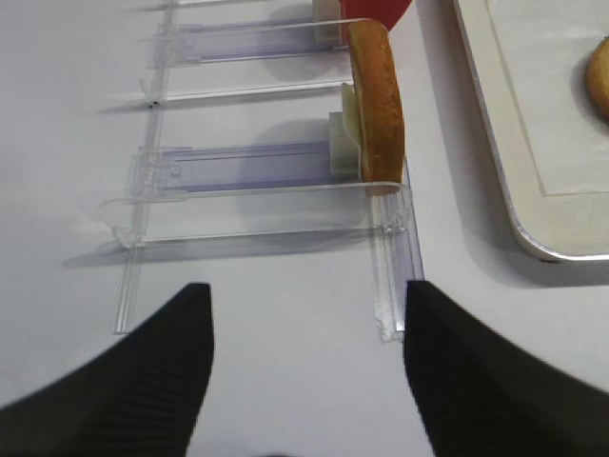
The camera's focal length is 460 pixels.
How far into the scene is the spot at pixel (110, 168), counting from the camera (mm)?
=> 335 mm
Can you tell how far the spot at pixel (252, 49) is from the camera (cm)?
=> 37.7 cm
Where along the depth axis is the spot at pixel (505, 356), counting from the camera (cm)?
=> 8.0 cm
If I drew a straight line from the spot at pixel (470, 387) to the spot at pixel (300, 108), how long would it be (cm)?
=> 28.9 cm
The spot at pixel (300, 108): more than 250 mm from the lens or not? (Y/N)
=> Y
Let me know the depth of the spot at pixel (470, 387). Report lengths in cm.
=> 7.8 cm
